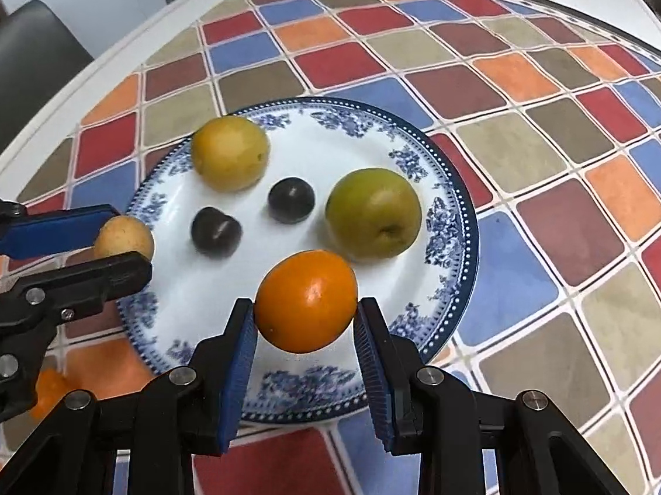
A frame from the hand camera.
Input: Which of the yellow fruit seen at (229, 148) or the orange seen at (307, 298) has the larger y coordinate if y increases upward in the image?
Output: the yellow fruit
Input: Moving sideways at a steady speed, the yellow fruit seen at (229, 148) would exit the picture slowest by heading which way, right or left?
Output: right
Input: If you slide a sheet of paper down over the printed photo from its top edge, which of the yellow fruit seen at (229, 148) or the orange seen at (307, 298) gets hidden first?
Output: the yellow fruit
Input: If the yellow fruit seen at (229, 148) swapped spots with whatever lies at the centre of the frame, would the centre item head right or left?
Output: left
